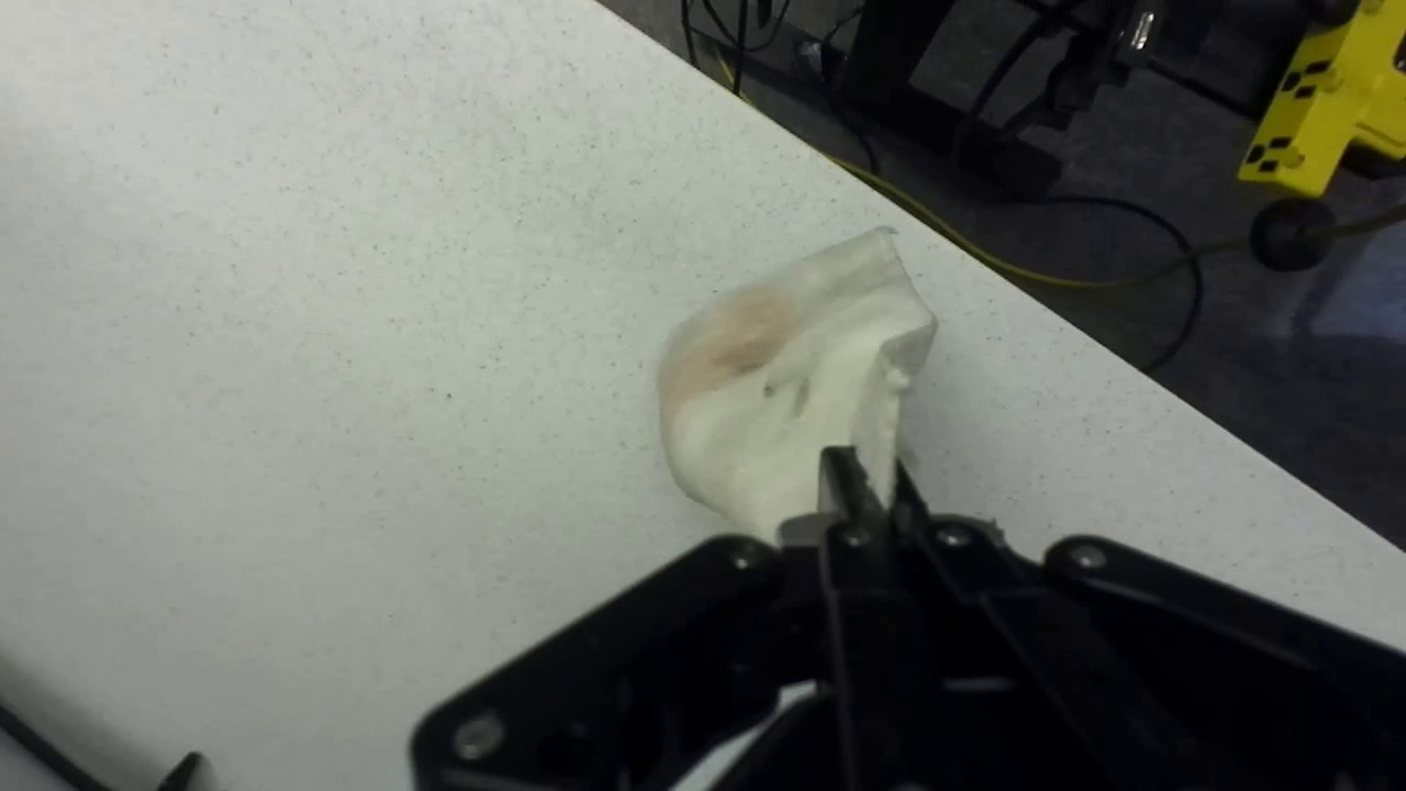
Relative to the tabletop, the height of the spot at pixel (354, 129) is 0 mm.
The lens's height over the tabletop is 482 mm.
